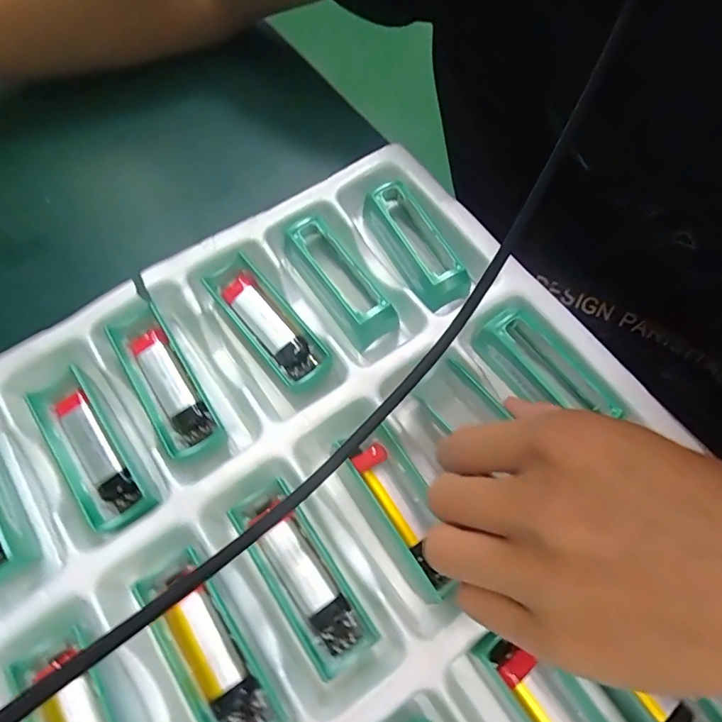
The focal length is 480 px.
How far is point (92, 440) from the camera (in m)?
0.225
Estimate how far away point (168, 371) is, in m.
0.236
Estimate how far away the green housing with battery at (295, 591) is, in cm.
21.2
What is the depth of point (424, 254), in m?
0.262
